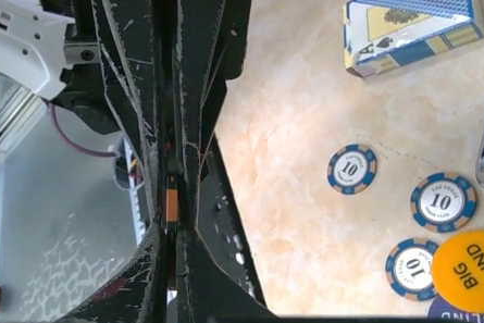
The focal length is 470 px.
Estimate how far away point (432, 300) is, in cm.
28.7
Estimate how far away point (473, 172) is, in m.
0.294
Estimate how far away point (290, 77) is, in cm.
43.7
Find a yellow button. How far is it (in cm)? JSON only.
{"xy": [462, 276], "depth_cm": 27.2}
